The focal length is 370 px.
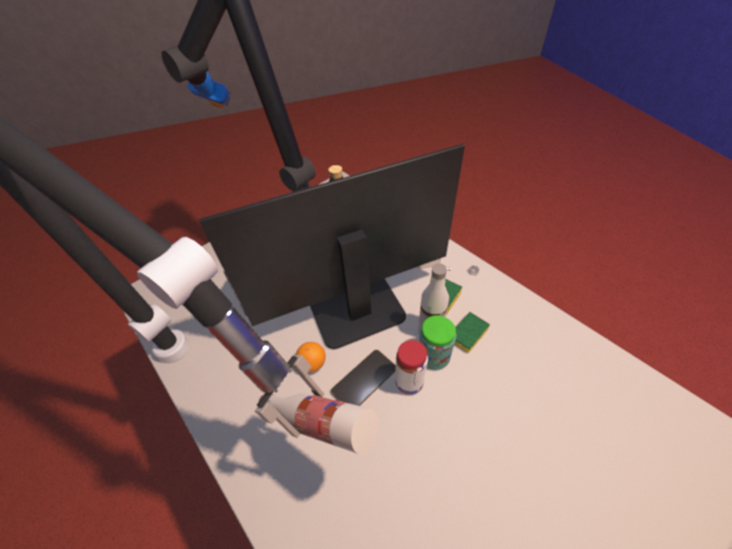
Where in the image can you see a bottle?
[434,296]

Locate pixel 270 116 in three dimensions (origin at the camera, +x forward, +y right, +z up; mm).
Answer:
(1028, -265, 438)

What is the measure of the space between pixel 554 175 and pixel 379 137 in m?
1.250

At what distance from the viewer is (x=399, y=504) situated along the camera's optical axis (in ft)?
2.237

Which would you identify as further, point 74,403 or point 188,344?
point 74,403

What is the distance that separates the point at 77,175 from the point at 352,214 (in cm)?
42.6

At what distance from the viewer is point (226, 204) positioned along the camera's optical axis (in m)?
2.340

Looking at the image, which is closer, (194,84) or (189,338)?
(189,338)

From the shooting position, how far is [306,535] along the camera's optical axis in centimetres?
65.7

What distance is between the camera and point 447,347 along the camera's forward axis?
77.8cm

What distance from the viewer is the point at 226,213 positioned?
615 millimetres

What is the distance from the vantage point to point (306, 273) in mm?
788

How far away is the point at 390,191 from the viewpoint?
0.724 meters

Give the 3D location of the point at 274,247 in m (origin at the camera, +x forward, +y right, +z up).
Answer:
(0.705, -0.175, 0.051)

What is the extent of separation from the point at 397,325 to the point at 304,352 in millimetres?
247

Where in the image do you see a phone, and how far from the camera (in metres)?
(363,379), 0.837 metres

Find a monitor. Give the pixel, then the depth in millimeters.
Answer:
[330, 244], 759 millimeters

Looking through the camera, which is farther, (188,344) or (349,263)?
(188,344)

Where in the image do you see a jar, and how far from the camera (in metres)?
(437, 340), 0.767 metres

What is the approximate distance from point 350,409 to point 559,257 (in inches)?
69.10

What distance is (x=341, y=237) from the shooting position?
2.461ft
